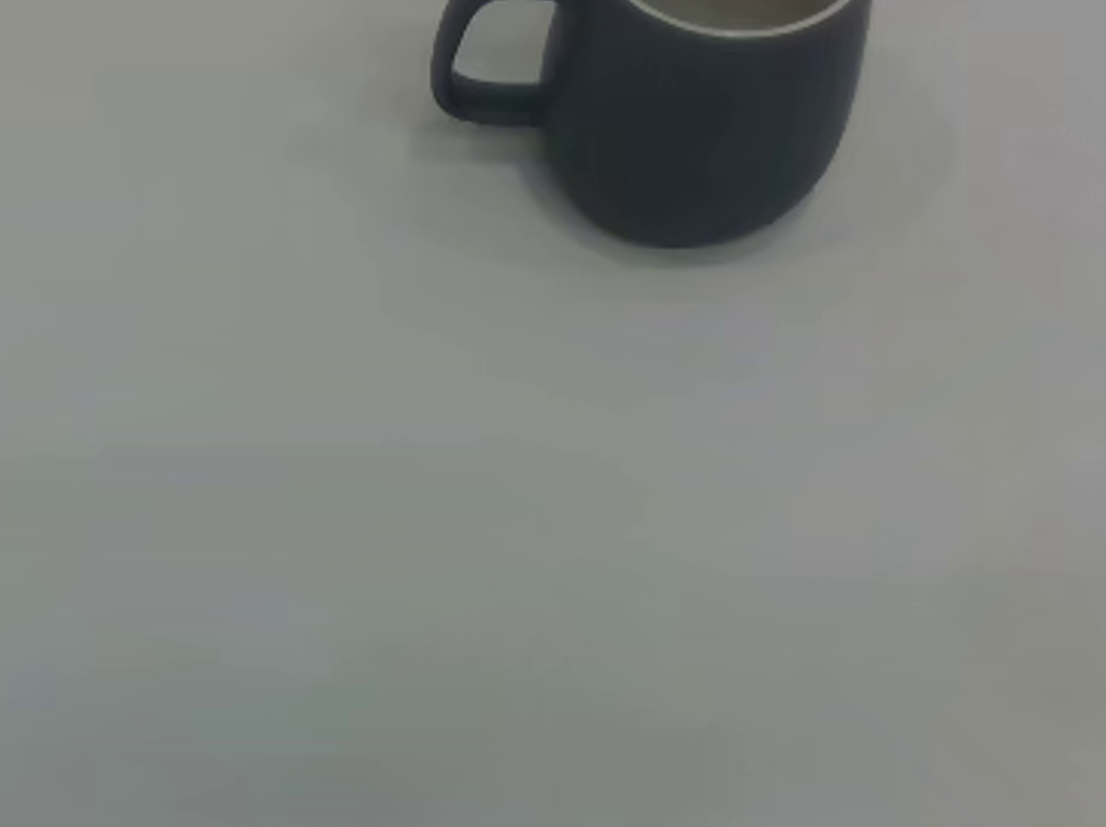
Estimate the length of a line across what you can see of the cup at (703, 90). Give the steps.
Physical span ≈ 12.3 cm
Edge pixels: (434, 90), (852, 90)
Span in pixels = 852 − 434 = 418 px
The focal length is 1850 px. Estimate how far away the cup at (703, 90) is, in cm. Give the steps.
Distance = focal length × physical span ÷ span in pixels = 1850 × 12.3 ÷ 418 = 54.4 cm
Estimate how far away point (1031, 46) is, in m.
0.60
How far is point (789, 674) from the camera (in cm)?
50.4
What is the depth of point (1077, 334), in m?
0.55
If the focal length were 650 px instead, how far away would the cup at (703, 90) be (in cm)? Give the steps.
Distance = focal length × physical span ÷ span in pixels = 650 × 12.3 ÷ 418 = 19.1 cm
